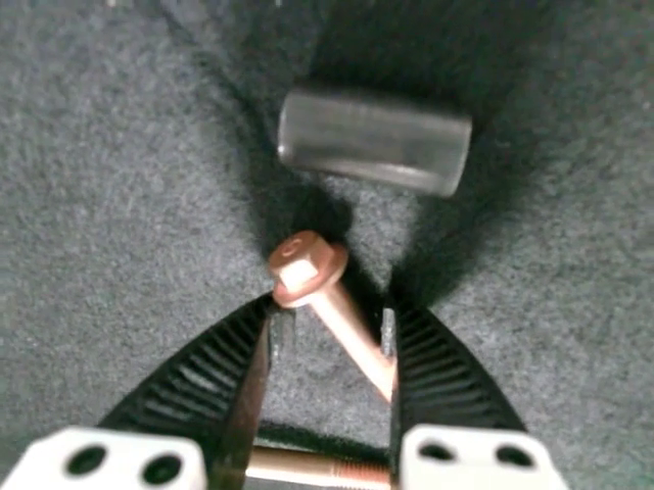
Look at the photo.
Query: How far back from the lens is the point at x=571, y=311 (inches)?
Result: Approximately 4.2 inches.
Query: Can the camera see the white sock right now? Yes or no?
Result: No.
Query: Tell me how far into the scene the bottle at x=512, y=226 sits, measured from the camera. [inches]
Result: Not in this picture.
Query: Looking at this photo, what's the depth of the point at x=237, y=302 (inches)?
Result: Approximately 5.1 inches.
